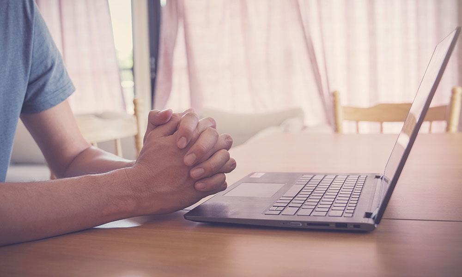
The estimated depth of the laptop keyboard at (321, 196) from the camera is 92.3 cm.
